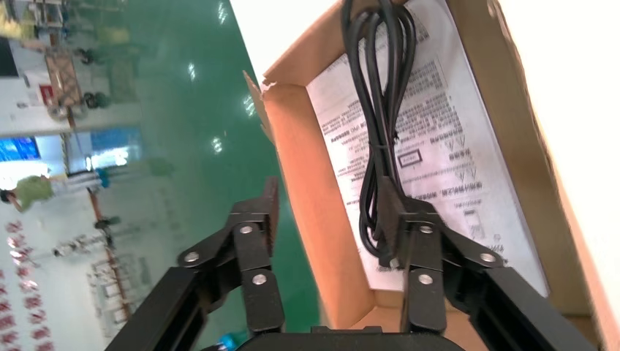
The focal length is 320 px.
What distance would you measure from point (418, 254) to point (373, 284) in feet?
0.592

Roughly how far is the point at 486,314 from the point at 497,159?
0.363ft

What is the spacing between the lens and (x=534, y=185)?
6.68 inches

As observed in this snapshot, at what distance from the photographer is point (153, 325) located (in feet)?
0.256

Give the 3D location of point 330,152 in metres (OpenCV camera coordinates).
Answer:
(0.017, -0.024, 0.288)

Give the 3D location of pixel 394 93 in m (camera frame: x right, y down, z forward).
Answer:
(0.049, -0.051, 0.187)

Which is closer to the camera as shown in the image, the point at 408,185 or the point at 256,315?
the point at 256,315

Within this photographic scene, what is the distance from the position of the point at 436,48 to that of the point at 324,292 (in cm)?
19.0

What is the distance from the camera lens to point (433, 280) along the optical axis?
0.306 feet

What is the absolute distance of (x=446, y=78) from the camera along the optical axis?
19.4 cm

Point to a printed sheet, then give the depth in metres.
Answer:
(446, 145), 0.200 metres

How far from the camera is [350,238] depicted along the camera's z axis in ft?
0.912

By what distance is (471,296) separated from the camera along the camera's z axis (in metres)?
0.106

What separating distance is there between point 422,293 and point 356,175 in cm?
18.4

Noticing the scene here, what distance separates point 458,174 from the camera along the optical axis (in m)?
0.198

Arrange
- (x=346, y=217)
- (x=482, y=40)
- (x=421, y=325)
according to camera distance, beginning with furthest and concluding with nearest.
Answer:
(x=346, y=217)
(x=482, y=40)
(x=421, y=325)

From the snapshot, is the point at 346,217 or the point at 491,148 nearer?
the point at 491,148

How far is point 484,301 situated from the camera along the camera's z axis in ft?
0.328
